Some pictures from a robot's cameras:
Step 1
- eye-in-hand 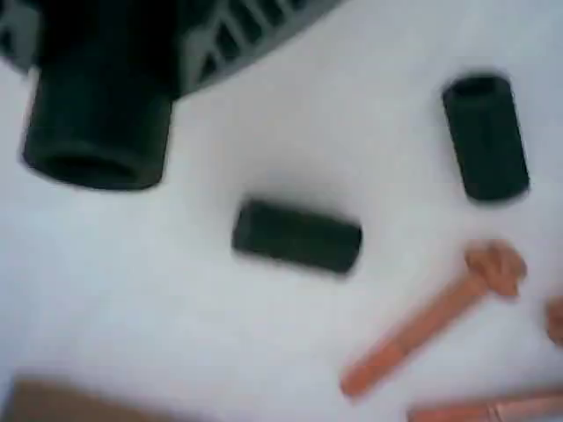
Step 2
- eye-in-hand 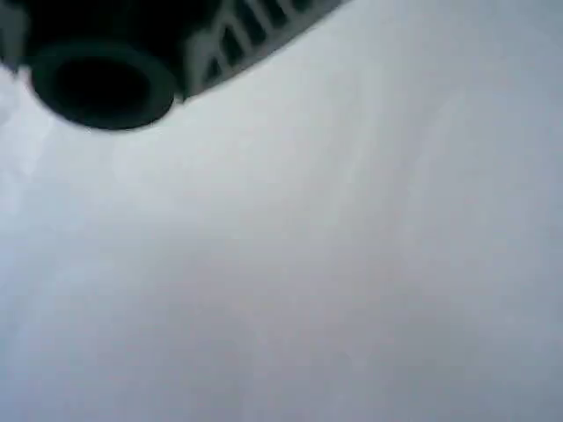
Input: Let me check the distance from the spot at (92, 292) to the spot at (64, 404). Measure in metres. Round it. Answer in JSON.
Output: {"answer_m": 0.06}
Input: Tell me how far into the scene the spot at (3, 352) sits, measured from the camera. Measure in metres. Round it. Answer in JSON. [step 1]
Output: {"answer_m": 0.20}
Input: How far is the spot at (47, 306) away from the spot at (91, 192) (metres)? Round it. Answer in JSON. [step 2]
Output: {"answer_m": 0.06}
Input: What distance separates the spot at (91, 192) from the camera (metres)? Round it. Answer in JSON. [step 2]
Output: {"answer_m": 0.21}
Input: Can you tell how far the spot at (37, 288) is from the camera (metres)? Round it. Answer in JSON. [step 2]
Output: {"answer_m": 0.21}
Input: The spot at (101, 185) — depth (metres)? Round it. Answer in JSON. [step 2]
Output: {"answer_m": 0.21}
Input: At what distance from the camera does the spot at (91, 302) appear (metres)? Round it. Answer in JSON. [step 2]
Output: {"answer_m": 0.21}
